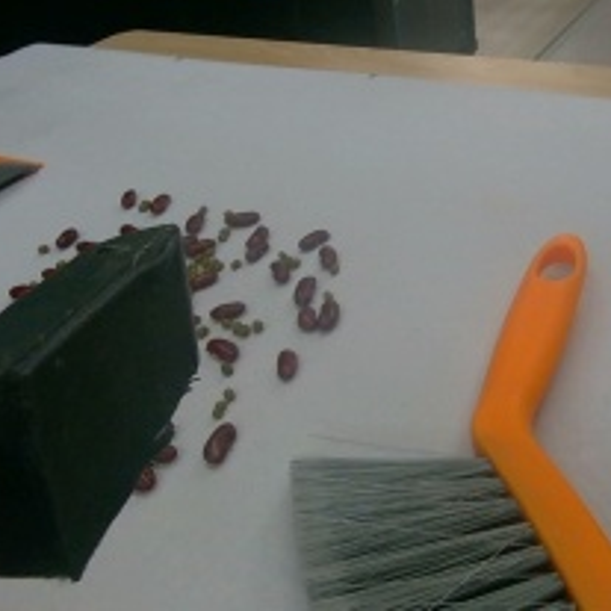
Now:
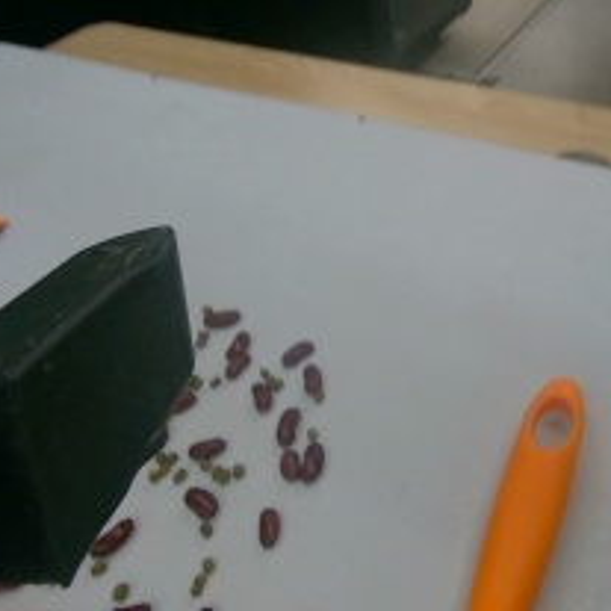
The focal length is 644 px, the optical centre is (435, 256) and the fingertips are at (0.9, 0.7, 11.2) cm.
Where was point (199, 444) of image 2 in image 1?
[220, 307]
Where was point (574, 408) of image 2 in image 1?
[577, 254]
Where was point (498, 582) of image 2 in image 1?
[506, 380]
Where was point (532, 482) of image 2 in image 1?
[538, 304]
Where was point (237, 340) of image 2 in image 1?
[256, 234]
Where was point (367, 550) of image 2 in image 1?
[381, 378]
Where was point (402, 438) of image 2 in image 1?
[413, 295]
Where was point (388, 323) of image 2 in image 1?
[398, 214]
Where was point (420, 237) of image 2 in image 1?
[427, 154]
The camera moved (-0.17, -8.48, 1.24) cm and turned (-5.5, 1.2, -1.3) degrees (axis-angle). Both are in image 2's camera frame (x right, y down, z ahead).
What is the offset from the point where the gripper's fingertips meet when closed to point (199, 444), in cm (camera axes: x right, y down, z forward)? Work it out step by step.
Match in image 1: (220, 307)
Lens distortion: small
Without the rotation = (220, 307) rotated by (5.5, -1.2, 1.3) degrees = (205, 240)
Shift in y = 240 − 444 = -204 px
Pixels from centre = 240 − 256 = -16 px
Depth = (focal length × move down − pixels from centre × move ahead) ÷ shift = (644 × (-8.48) − (-16) × 1.24) ÷ (-204) = (-5461.12 − (-19.84)) ÷ (-204) = -5441.28 ÷ (-204) = 26.7 cm
Right of the camera = (x − centre x) × depth ÷ focal length = (199 − 435) × 26.7 ÷ 644 = -9.8 cm
Down from the camera = (y − centre y) × depth ÷ focal length = (444 − 256) × 26.7 ÷ 644 = 7.8 cm
From the fingertips = (right, down, depth) − fingertips = (-9.8, 7.8, 26.7) − (0.9, 0.7, 11.2) = (-10.7, 7.1, 15.5) cm
If I closed now, would that point be between the fingertips? no
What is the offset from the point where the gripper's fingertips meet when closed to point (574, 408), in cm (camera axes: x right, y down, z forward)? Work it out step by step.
Match in image 1: (577, 254)
Lens distortion: small
Without the rotation = (577, 254) rotated by (5.5, -1.2, 1.3) degrees = (564, 195)
Shift in y = 195 − 408 = -213 px
Pixels from centre = 195 − 256 = -61 px
Depth = (focal length × move down − pixels from centre × move ahead) ÷ shift = (644 × (-8.48) − (-61) × 1.24) ÷ (-213) = (-5461.12 − (-75.64)) ÷ (-213) = -5385.48 ÷ (-213) = 25.3 cm
Right of the camera = (x − centre x) × depth ÷ focal length = (574 − 435) × 25.3 ÷ 644 = 5.5 cm
Down from the camera = (y − centre y) × depth ÷ focal length = (408 − 256) × 25.3 ÷ 644 = 6.0 cm
From the fingertips = (right, down, depth) − fingertips = (5.5, 6.0, 25.3) − (0.9, 0.7, 11.2) = (4.6, 5.3, 14.1) cm
If I closed now, would that point be between the fingertips? no
